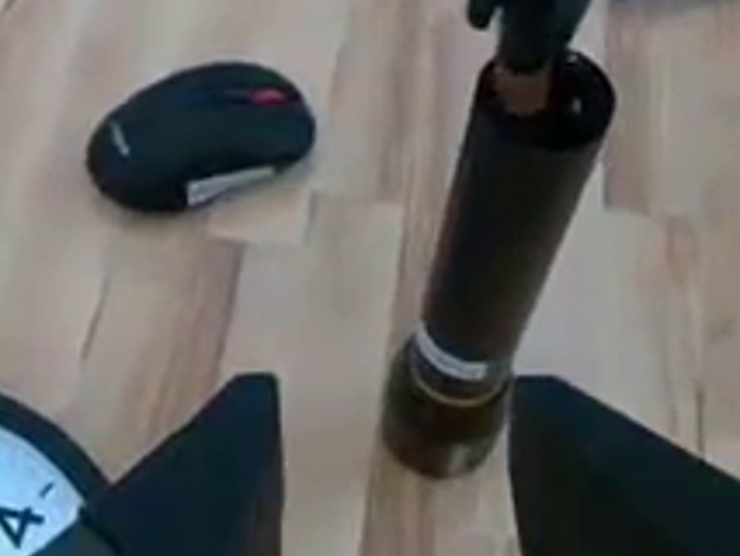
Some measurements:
Input: If you measured from the camera, would the mouse at (199, 137) or the point at (623, 477) be closer?
Output: point at (623, 477)
Input: Can you tell if the point at (481, 172) is closer to the camera than the point at (401, 199)?
Output: yes
Input: Please compute the straight-line distance between the point at (613, 370) and the mouse at (199, 137). Answer in cm. No need to be exact.
Output: 21
